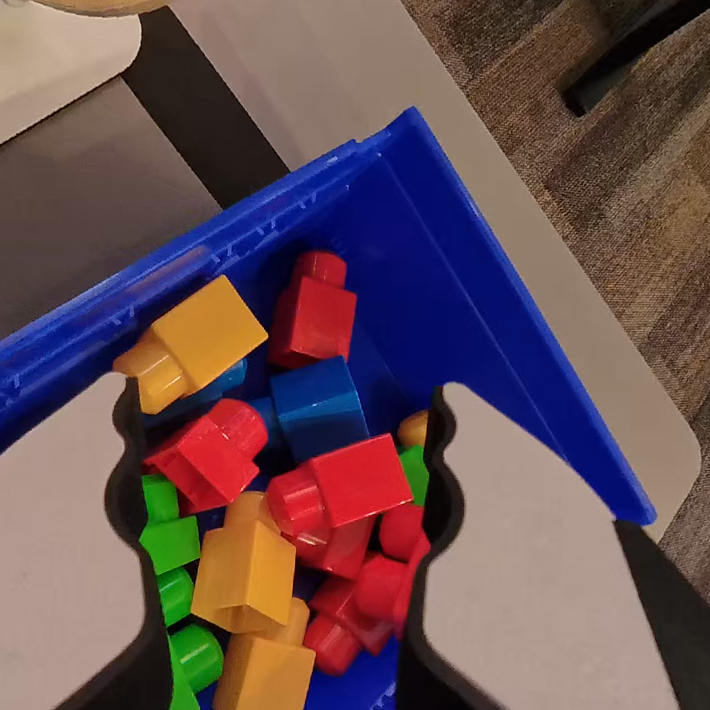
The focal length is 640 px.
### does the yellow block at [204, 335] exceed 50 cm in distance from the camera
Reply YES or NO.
NO

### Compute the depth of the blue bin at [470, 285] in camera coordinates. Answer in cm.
Approx. 30.0 cm

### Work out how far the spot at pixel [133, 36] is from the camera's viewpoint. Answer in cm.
Approx. 32.6 cm

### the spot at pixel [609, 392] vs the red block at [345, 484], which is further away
The spot at pixel [609, 392]

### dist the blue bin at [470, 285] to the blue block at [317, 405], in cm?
Approx. 8.7 cm

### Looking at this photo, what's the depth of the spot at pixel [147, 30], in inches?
Approx. 13.2 in

